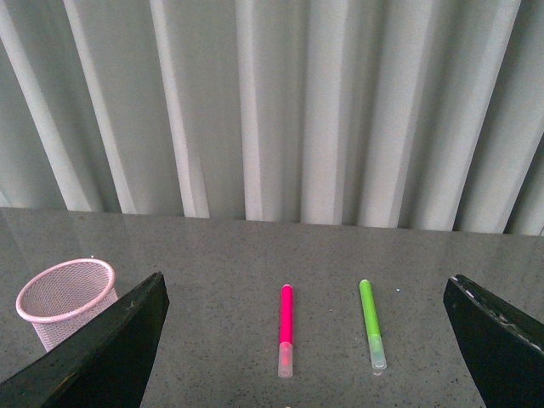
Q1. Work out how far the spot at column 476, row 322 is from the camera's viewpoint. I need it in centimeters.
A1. 8.5

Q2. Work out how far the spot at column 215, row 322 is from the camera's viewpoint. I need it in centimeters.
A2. 43.2

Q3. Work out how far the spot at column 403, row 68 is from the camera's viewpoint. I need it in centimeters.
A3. 49.6

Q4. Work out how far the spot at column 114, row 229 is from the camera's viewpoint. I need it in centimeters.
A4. 62.5

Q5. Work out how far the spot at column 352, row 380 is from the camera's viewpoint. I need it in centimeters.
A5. 36.0

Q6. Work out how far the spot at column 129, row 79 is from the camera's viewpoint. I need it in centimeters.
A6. 55.9

